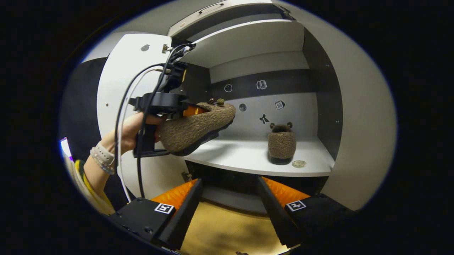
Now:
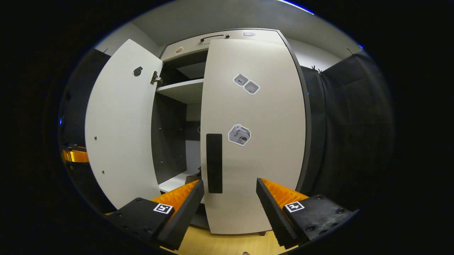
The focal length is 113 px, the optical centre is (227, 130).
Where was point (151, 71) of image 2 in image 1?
[160, 45]
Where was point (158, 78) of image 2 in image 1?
[169, 48]
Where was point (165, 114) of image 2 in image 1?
[186, 79]
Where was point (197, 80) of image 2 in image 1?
[207, 37]
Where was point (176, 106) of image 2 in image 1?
[197, 71]
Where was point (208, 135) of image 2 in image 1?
moved
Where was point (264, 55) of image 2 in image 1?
out of view
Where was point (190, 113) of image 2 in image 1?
[215, 76]
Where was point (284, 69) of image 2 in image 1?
out of view
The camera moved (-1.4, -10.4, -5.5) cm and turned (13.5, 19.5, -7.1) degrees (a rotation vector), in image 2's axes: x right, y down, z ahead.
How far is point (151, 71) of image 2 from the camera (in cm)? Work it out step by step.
In image 1: (160, 45)
Lens distortion: too large to triangulate
Estimated depth ≈ 29.9 cm
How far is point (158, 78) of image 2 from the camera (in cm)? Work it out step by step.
In image 1: (169, 48)
Lens distortion: too large to triangulate
Estimated depth ≈ 34.2 cm
